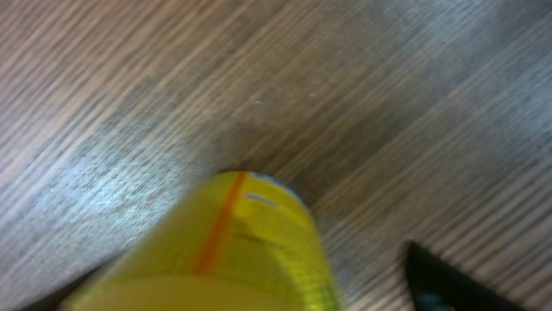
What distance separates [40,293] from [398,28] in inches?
7.24

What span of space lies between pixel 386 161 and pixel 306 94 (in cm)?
4.2

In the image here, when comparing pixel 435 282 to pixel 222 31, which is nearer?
pixel 435 282

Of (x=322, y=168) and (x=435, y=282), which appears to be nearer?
(x=435, y=282)

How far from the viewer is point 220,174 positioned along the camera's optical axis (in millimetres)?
111

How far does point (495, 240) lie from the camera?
4.65 inches

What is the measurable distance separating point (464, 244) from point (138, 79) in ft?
0.489

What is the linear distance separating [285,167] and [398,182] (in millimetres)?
46

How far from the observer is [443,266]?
72mm

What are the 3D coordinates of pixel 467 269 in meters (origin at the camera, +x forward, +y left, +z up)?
(0.120, -0.083, -0.049)

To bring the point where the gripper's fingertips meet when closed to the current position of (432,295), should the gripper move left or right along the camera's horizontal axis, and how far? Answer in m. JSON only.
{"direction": "right", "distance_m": 0.043}

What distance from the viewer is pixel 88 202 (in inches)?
4.48

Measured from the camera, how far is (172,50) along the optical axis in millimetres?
104

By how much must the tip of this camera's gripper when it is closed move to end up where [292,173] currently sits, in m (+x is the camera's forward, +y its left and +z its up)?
(0.017, -0.008, 0.027)

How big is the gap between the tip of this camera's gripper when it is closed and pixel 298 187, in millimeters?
29

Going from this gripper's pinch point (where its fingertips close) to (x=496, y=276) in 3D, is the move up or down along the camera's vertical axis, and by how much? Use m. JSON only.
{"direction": "down", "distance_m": 0.019}

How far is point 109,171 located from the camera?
112 millimetres

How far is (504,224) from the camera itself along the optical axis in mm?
117

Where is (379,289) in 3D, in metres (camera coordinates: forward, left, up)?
(0.122, -0.045, -0.058)

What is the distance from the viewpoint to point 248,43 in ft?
0.341

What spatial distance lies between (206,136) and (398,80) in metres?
0.077

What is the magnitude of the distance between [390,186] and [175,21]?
105mm

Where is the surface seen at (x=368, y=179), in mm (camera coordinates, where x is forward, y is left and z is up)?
(113, -37, -9)

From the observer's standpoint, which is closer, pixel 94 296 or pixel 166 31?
pixel 94 296

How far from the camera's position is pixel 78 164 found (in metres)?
0.111
